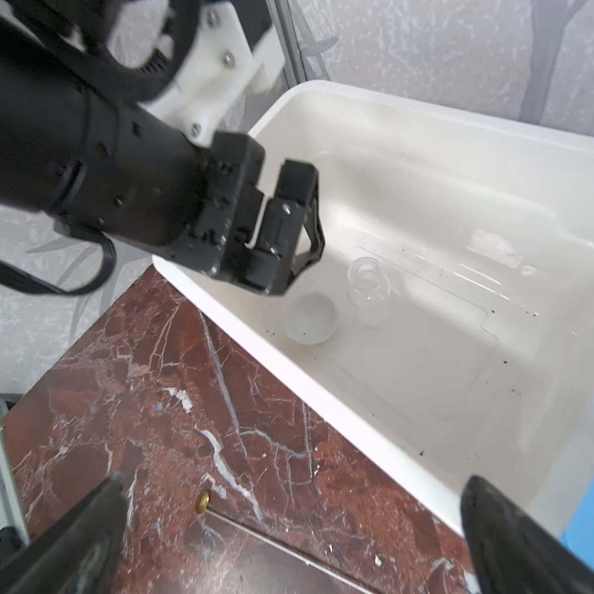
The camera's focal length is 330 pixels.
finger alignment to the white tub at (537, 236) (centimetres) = right 21.3, up 0.5
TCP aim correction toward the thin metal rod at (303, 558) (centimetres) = right 1.6, down 25.5
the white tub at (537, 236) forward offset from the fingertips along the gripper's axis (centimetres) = 21.1
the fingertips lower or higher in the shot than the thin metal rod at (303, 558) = higher
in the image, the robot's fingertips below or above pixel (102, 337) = below
